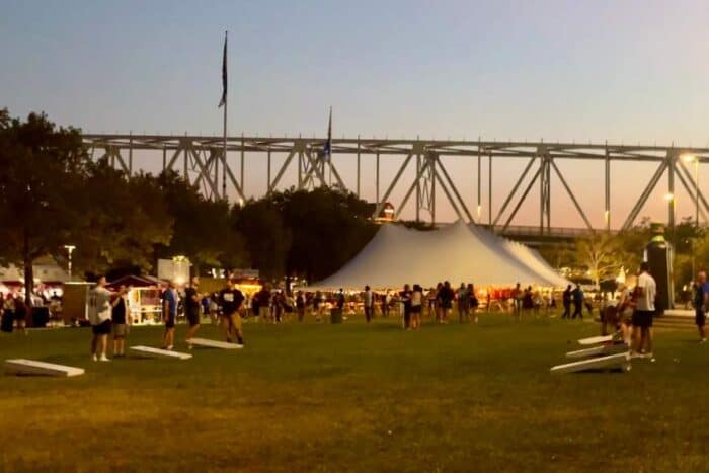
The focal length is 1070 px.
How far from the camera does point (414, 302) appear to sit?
3712cm

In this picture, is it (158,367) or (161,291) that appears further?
(161,291)

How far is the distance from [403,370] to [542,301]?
1625 inches

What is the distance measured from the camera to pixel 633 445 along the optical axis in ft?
32.3

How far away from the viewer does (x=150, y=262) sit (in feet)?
242

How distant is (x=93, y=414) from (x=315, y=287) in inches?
1397

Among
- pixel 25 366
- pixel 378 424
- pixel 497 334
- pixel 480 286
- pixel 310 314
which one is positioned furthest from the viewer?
pixel 310 314

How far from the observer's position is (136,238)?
60.8 metres

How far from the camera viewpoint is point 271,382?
16.5 m

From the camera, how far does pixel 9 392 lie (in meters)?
15.4

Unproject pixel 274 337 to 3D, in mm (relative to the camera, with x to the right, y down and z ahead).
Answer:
(-2395, 3051, 32312)

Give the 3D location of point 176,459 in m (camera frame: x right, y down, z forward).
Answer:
(-1.56, 1.96, 9.41)

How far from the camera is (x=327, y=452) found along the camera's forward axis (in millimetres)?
9719

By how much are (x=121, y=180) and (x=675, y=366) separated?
1792 inches

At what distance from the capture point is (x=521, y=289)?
50031 mm

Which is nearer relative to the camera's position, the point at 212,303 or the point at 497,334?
the point at 497,334

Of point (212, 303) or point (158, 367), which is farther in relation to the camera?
point (212, 303)

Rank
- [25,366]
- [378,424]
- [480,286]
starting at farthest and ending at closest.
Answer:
[480,286] → [25,366] → [378,424]

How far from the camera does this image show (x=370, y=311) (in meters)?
44.4

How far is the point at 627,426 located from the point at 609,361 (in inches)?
231

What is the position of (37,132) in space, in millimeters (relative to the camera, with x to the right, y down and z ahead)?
(-16460, -5425, 55781)

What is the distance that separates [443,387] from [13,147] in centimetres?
4206

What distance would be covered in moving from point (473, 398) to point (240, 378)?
4760 millimetres
